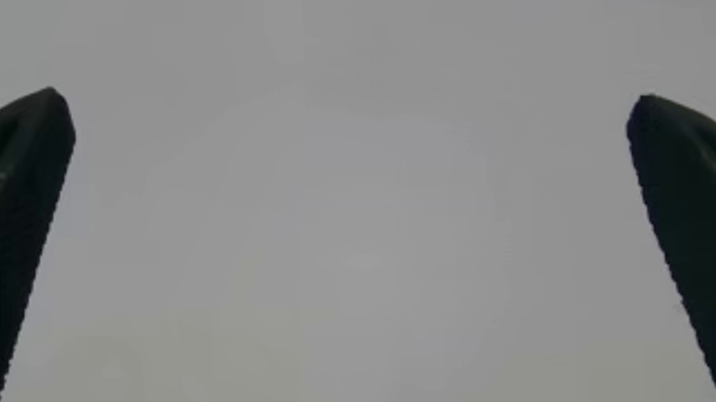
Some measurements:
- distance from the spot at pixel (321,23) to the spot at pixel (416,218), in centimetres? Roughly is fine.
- Approximately 14 centimetres
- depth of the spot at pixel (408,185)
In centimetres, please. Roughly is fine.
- Approximately 31 centimetres
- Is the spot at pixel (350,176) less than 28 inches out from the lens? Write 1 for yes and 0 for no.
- 1
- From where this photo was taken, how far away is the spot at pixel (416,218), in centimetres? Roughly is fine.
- Approximately 30 centimetres
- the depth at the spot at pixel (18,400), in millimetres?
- Approximately 223 millimetres
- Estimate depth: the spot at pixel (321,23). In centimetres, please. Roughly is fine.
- Approximately 39 centimetres
